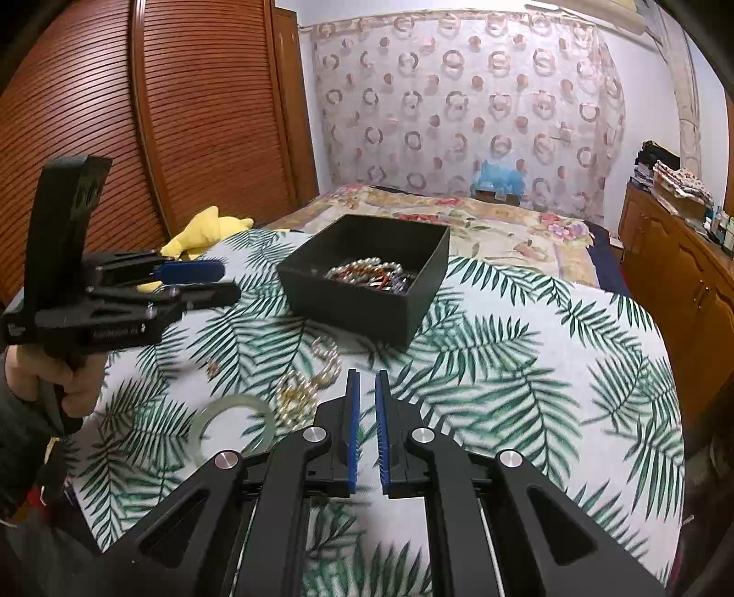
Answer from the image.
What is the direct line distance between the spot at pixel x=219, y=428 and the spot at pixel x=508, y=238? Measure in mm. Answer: About 1104 millimetres
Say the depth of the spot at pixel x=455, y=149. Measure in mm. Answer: About 1705 millimetres
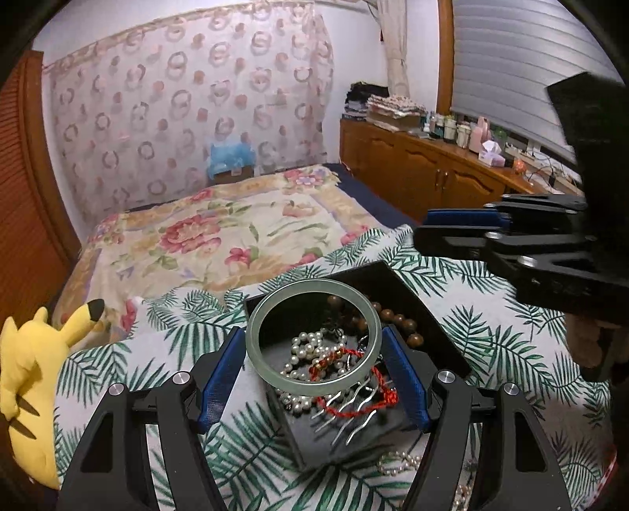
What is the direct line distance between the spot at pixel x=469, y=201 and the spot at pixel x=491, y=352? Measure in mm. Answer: About 1166 millimetres
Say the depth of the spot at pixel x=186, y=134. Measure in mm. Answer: About 1417 millimetres
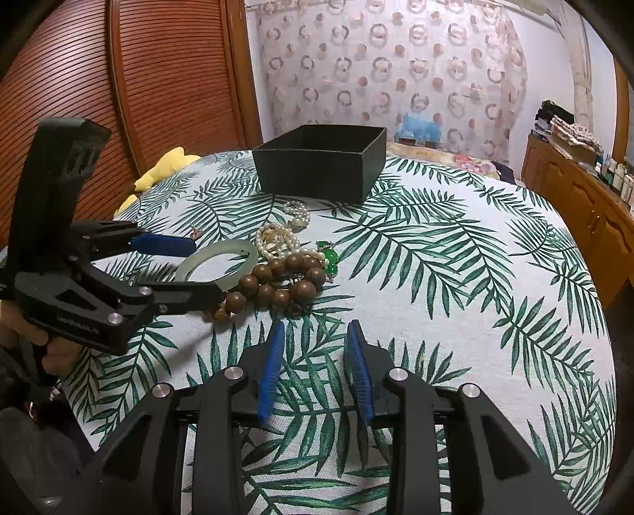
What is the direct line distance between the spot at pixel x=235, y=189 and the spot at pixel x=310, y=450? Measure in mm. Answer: About 309 millimetres
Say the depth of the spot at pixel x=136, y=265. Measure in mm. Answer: About 215 millimetres
